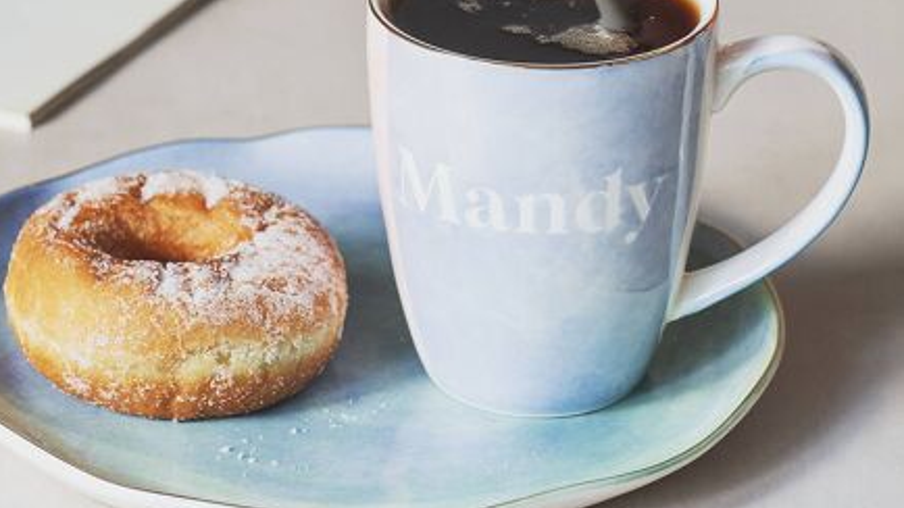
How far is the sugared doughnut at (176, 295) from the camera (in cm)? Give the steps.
Edge pixels: (3, 295), (349, 295)
Actual size ≈ 8.7 cm
Apparent size = 349 - 3 = 346 px
Focal length ≈ 2850 px
Depth = focal length × actual size / apparent size = 2850 × 8.7 / 346 = 71.7 cm
